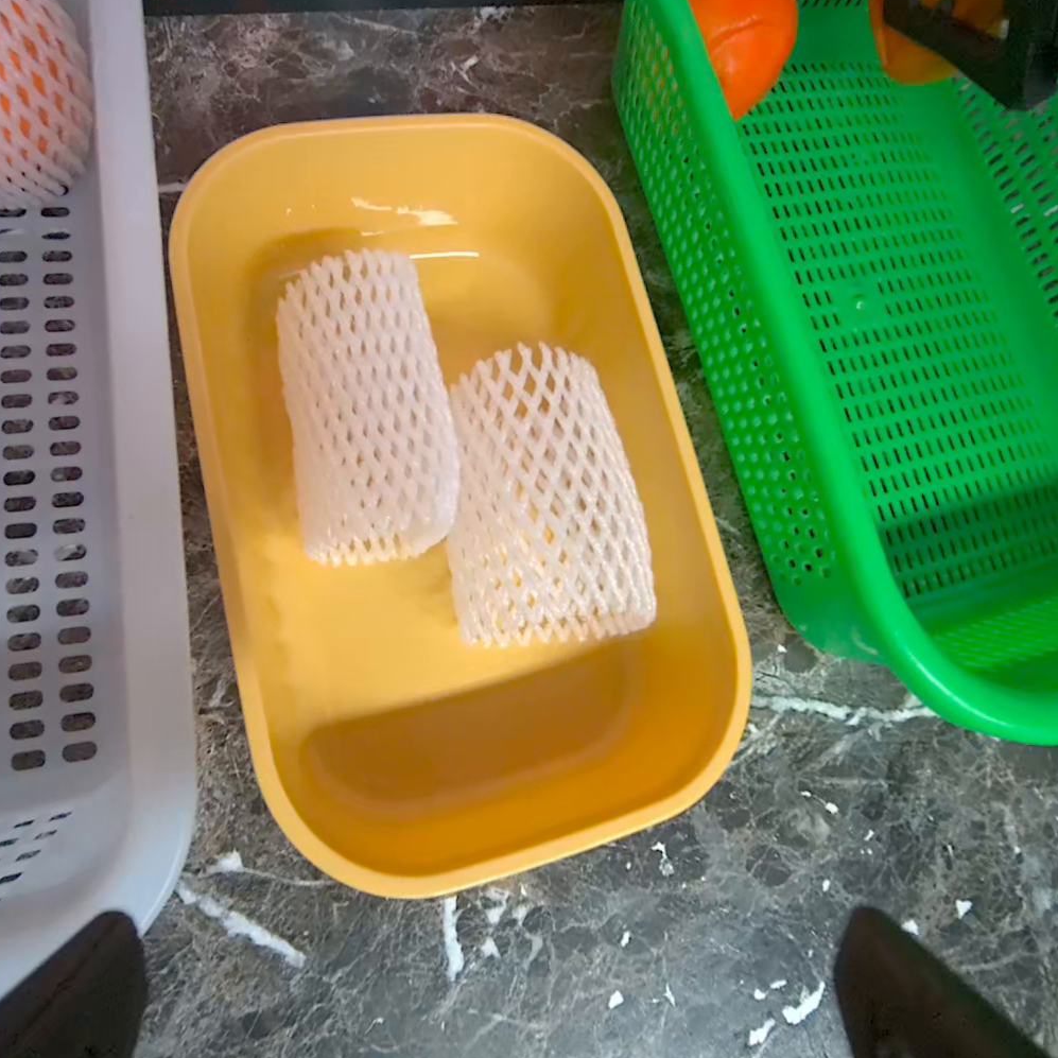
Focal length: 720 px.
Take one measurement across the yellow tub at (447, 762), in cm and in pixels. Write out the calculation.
Actual span ≈ 24.5 cm
Edges: (400, 118), (527, 868)
Apparent span = √((527 − 400)² + (868 − 118)²) = 761 px
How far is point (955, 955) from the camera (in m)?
0.301
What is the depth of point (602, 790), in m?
0.247
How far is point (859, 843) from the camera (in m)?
0.304
